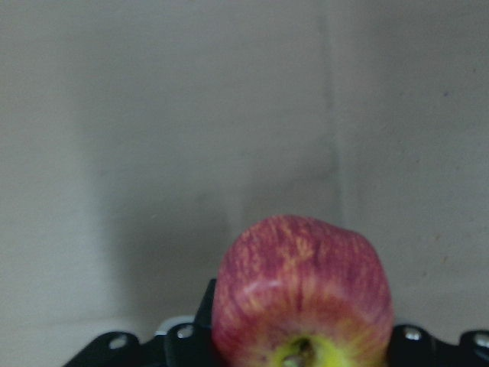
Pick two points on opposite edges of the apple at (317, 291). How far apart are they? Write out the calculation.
Physical size: about 6.0 cm
Opposite edges: (215, 291), (389, 291)
Size in the image = 389 - 215 = 174 px
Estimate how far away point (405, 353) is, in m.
0.100
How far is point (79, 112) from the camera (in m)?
0.217
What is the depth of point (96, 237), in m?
0.231
